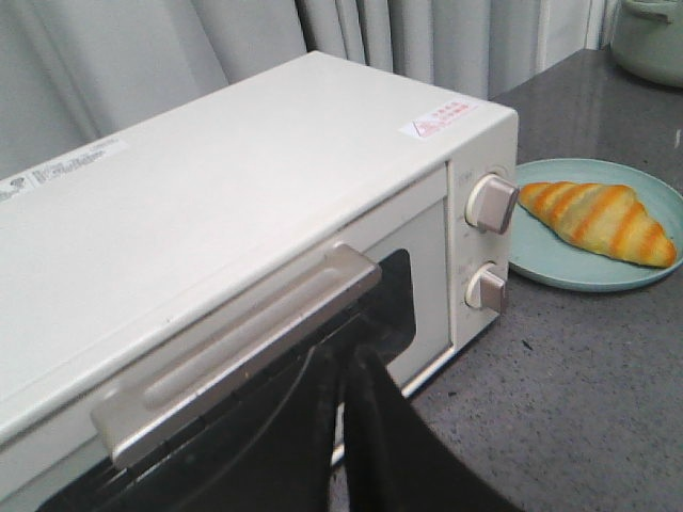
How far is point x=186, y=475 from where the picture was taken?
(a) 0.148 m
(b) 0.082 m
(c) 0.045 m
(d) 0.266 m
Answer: (d) 0.266 m
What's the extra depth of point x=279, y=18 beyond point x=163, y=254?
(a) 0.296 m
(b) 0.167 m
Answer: (a) 0.296 m
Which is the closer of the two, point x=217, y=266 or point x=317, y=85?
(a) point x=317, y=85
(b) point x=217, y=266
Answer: (b) point x=217, y=266
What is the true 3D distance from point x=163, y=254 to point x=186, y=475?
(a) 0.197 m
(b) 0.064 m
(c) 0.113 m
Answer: (c) 0.113 m
